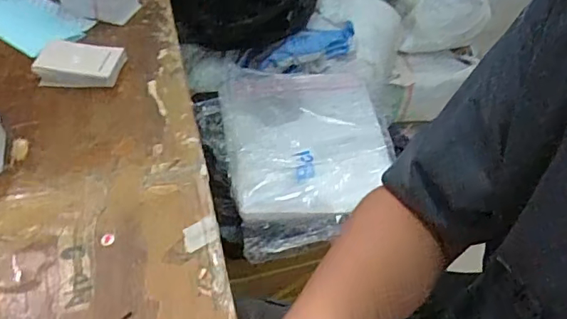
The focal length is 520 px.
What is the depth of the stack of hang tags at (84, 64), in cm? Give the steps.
Edges: (33, 62), (122, 67)
Real size ≈ 9.8 cm
Size in pixels = √((122 − 33)² + (67 − 62)²) = 89 px
Distance from the camera = focal length × real size / size in pixels = 520 × 9.8 / 89 = 57.3 cm
